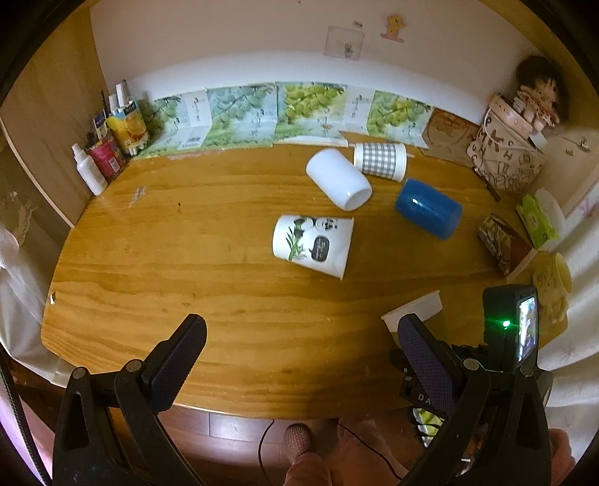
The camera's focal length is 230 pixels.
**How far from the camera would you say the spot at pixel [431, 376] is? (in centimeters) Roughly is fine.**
7 cm

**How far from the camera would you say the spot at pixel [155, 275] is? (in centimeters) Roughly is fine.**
27 cm

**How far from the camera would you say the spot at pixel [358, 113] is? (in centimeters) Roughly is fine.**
44 cm

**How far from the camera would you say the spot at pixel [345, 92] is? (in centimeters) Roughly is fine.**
40 cm

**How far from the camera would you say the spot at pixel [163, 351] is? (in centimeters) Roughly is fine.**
7 cm

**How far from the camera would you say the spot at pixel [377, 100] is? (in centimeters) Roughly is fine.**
41 cm

